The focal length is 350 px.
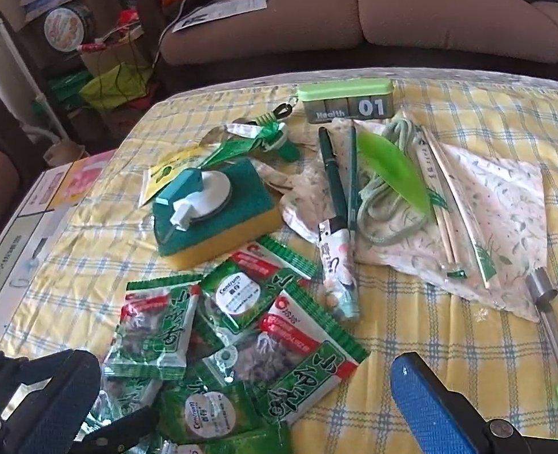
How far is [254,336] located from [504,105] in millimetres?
378

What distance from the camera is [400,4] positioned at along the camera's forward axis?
2.554 ft

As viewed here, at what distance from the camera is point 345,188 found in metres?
0.291

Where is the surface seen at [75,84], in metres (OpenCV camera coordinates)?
(-0.875, -0.645, 1.268)

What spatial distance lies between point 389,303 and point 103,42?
1347mm

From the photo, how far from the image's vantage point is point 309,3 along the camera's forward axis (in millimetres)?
853

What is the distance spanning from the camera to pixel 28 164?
2.339ft

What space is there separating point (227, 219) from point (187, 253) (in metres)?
0.041

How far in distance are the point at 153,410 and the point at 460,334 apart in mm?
199

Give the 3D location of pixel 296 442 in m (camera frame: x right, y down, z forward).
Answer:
(0.012, 0.122, 0.173)

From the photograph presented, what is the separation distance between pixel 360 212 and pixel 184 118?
1.028ft

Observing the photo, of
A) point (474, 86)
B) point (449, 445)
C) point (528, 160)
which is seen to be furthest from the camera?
point (474, 86)

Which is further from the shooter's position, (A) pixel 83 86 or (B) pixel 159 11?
(A) pixel 83 86

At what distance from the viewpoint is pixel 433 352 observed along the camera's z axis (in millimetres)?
193

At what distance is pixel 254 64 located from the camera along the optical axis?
0.954 metres

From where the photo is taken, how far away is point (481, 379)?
0.576ft

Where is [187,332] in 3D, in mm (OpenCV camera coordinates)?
(-60, 69, 218)

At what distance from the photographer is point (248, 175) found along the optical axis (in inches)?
11.54

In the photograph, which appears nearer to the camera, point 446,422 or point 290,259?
point 446,422

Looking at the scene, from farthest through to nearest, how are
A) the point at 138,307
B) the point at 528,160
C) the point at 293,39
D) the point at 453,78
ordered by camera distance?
the point at 293,39 > the point at 453,78 > the point at 528,160 > the point at 138,307

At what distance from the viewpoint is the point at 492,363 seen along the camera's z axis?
180 millimetres

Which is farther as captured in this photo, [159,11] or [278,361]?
[159,11]

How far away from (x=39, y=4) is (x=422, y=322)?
193.2 centimetres
